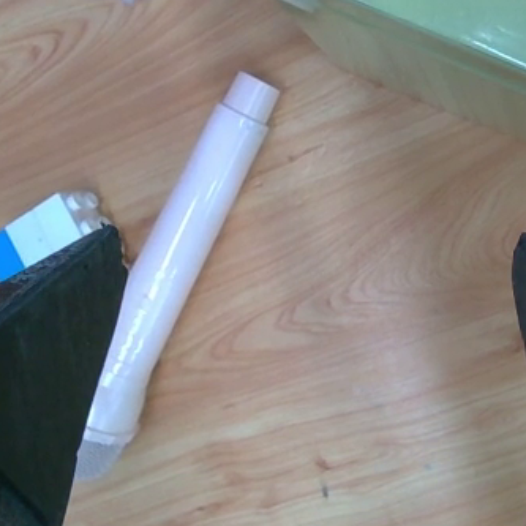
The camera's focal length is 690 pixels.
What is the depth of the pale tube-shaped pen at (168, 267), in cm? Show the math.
Physical size ~ 23.1 cm
Endpoints: (79, 473), (252, 78)
Size in pixels = sqrt((252 - 79)**2 + (473 - 78)**2) = 431 px
Distance from the camera = focal length * physical size / size in pixels = 690 * 23.1 / 431 = 37.0 cm
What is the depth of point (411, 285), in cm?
36.7
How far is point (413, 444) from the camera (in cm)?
36.5
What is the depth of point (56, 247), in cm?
37.1
